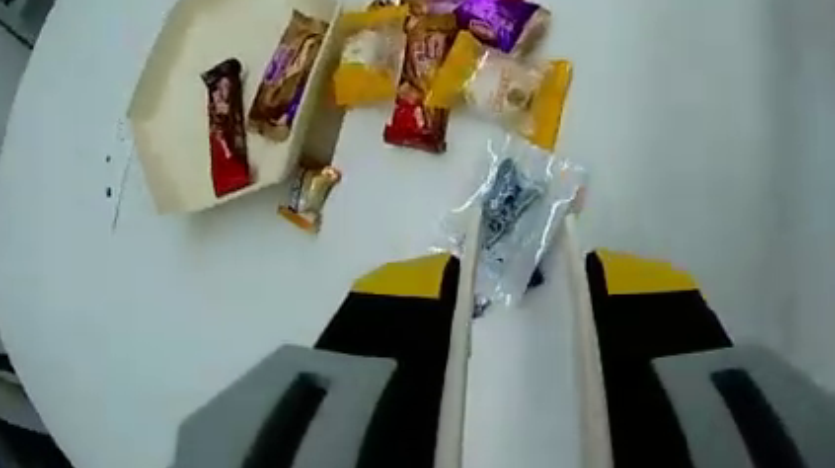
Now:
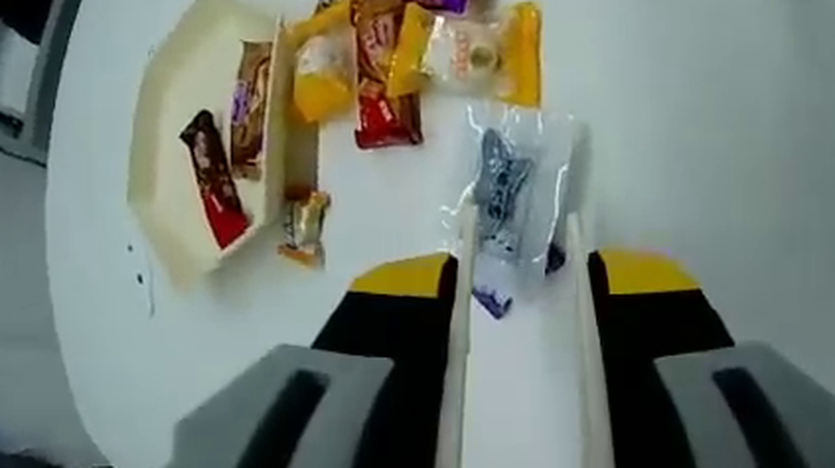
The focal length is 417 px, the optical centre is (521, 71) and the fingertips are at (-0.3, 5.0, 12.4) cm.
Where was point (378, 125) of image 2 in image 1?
[407, 126]
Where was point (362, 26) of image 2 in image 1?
[413, 36]
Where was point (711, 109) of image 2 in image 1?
[691, 190]
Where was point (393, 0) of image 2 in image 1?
[449, 23]
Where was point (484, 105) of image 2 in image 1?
[506, 136]
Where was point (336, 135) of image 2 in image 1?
[361, 122]
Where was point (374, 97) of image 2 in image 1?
[411, 102]
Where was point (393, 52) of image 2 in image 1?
[439, 68]
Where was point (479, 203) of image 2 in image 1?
[484, 218]
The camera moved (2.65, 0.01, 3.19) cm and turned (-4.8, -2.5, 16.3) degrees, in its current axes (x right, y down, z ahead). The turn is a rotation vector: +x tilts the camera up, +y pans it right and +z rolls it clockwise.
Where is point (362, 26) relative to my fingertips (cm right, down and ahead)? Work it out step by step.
Match in image 1: (413, 36)
Lens distortion: too large to triangulate
Estimated depth ≈ 21.7 cm
Right of the camera ≈ -8.8 cm
Down from the camera ≈ -2.5 cm
From the fingertips = (right, down, depth) - fingertips = (-8.8, -2.5, 21.7) - (-0.3, 5.0, 12.4) = (-8.5, -7.5, 9.3) cm
Between the fingers? no
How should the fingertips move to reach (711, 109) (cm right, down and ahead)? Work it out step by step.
Match in image 1: (691, 190)
Lens distortion: too large to triangulate
Estimated depth ≈ 16.9 cm
Right of the camera ≈ 8.3 cm
Down from the camera ≈ 1.7 cm
From the fingertips = (right, down, depth) - fingertips = (8.3, 1.7, 16.9) - (-0.3, 5.0, 12.4) = (8.6, -3.3, 4.5) cm
Between the fingers? no
